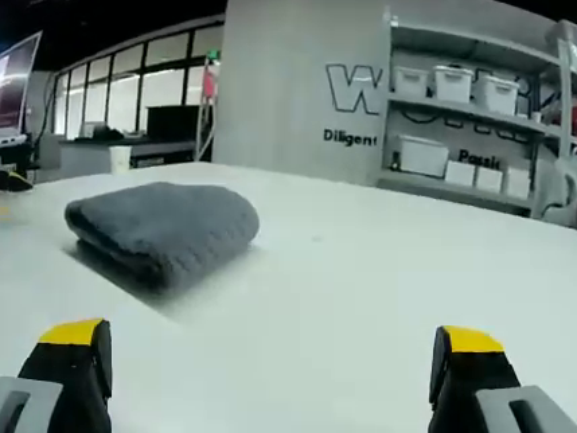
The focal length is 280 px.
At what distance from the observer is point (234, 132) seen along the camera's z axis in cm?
277.0

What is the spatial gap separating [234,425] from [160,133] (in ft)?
13.40

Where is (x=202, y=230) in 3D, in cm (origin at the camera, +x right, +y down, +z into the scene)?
(-8.1, 1.4, 26.2)

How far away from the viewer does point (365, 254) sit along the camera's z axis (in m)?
0.39

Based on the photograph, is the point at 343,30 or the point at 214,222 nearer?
the point at 214,222

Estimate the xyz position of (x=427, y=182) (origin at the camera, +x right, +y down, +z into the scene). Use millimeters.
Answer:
(1024, -236, 1911)

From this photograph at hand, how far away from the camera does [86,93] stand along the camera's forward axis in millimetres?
4413

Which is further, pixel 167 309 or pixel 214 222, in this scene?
pixel 214 222

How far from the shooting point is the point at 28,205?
38.7 centimetres

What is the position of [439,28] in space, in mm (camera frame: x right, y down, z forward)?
(1120, -1300, 1494)

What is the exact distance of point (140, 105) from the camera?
391.2 centimetres

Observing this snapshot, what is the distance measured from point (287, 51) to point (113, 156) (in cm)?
226.8

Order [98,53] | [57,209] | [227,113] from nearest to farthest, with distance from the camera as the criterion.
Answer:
[57,209] → [227,113] → [98,53]

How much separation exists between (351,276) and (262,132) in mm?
2561

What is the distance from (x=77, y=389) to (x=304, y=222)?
18.09 inches

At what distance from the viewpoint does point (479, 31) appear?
5.849 ft

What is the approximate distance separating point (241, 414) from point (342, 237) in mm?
345

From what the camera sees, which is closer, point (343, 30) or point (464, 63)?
point (464, 63)

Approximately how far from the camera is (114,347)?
6.32 inches

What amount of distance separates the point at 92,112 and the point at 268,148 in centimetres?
434.8

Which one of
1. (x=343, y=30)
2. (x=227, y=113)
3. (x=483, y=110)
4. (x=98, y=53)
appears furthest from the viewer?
(x=98, y=53)

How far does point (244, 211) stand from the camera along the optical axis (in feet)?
1.06

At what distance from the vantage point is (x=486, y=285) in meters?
0.30
